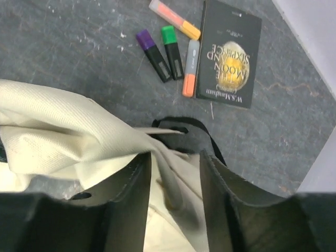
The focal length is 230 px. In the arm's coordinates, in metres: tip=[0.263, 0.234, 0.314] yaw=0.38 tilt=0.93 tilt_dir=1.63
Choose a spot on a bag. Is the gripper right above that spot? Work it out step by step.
Bag: at (61, 121)
Where the gripper would land: (113, 132)
Offset right in the image ≈ -0.067 m
Offset up in the image ≈ 0.020 m
Image right, in the arm's axes = (cos(yaw), sin(yaw)) = (cos(0.38), sin(0.38)) = (0.929, 0.371)
Image up, in the arm's axes = (-sin(yaw), cos(yaw)) = (-0.371, 0.929)
Move = offset right × image right + offset up × image up = -0.067 × (0.929, 0.371) + 0.020 × (-0.371, 0.929) = (-0.070, -0.006) m
New position = tip + move = (0.263, 0.234) + (-0.070, -0.006) = (0.193, 0.228) m
Distance to move = √((-0.070)² + (-0.006)²) = 0.070 m
Lined up (within 0.02 m)? 0.070 ≥ 0.02, so no
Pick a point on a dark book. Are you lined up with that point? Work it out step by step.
Dark book: at (229, 52)
Where the gripper would land: (113, 132)
Offset right in the image ≈ 0.247 m
Offset up in the image ≈ 0.173 m
Image right, in the arm's axes = (cos(yaw), sin(yaw)) = (cos(0.38), sin(0.38)) = (0.929, 0.371)
Image up, in the arm's axes = (-sin(yaw), cos(yaw)) = (-0.371, 0.929)
Move = offset right × image right + offset up × image up = 0.247 × (0.929, 0.371) + 0.173 × (-0.371, 0.929) = (0.165, 0.252) m
New position = tip + move = (0.263, 0.234) + (0.165, 0.252) = (0.428, 0.486) m
Distance to move = √(0.165² + 0.252²) = 0.301 m
Lined up (within 0.02 m)? 0.301 ≥ 0.02, so no
